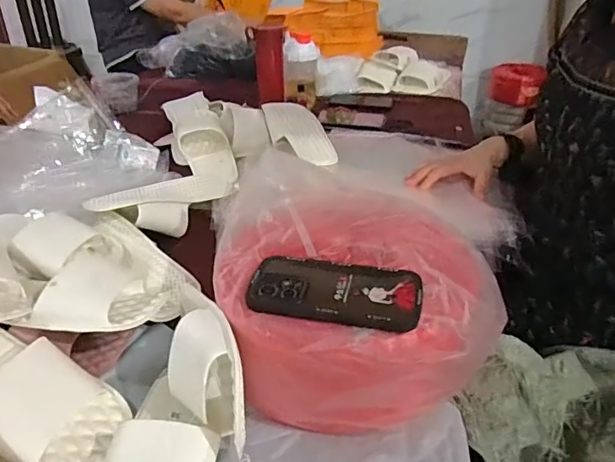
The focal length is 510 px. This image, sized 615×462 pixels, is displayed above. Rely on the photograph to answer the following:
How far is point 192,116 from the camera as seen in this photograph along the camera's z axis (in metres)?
1.066

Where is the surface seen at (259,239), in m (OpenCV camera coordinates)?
(-0.052, 0.010, 0.554)

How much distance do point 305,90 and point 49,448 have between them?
98.1cm

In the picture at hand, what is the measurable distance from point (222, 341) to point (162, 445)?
0.327 feet

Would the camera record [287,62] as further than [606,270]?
Yes

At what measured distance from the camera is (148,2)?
1862 millimetres

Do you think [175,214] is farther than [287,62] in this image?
No

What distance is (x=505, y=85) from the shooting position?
259.7cm

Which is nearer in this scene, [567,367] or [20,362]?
[20,362]

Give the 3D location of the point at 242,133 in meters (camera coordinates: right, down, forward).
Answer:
(-0.128, -0.191, 1.003)

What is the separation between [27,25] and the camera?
2.291 metres

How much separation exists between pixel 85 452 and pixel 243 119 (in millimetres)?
692

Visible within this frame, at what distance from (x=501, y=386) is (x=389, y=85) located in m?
1.129

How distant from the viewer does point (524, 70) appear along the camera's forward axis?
2.505 meters

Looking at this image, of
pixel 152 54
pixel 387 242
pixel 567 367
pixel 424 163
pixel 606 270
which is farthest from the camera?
pixel 152 54

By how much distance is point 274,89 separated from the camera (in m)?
1.237

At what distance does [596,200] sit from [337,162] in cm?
42.9

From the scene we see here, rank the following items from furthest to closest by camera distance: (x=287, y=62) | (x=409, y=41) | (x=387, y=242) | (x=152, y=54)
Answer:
1. (x=409, y=41)
2. (x=152, y=54)
3. (x=287, y=62)
4. (x=387, y=242)

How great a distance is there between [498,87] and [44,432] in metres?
2.680

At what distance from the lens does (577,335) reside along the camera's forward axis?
81.7cm

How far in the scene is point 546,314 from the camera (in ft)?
2.730

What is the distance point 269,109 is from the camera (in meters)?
1.068

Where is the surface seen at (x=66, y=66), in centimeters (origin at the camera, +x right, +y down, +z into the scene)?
(-84.3, -57.6, 177.4)
